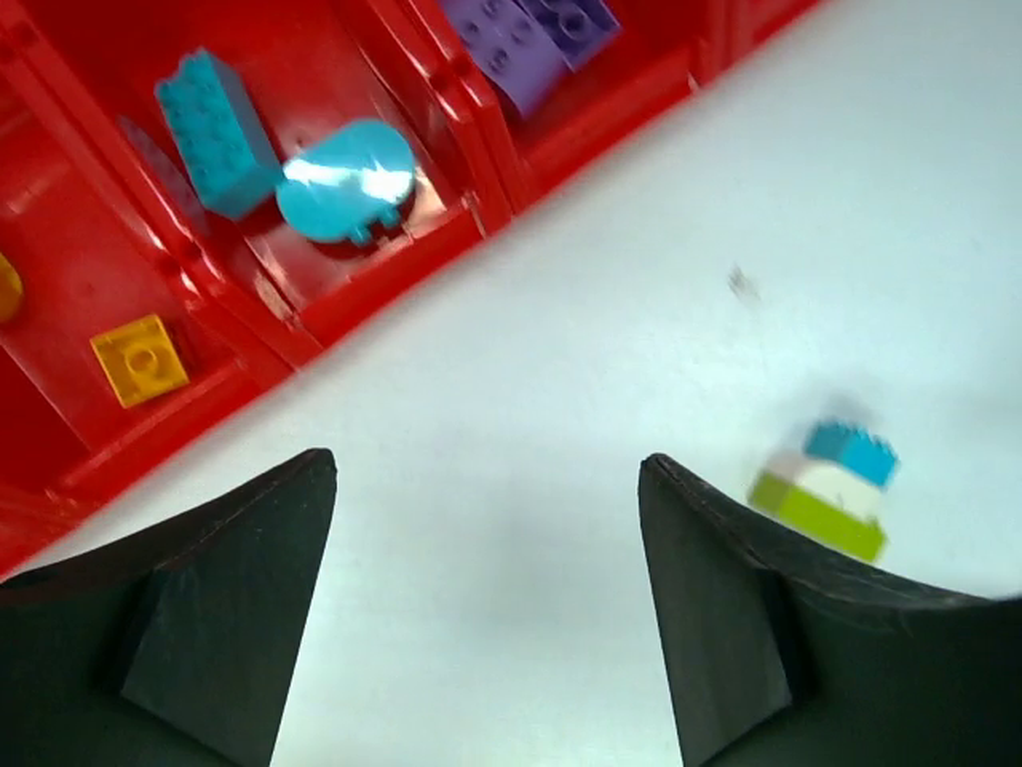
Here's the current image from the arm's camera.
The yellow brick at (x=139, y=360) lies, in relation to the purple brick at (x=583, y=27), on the left side of it in the image.
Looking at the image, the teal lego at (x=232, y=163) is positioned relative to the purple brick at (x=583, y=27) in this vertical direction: down.
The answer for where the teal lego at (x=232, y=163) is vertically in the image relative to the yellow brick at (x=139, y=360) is up.
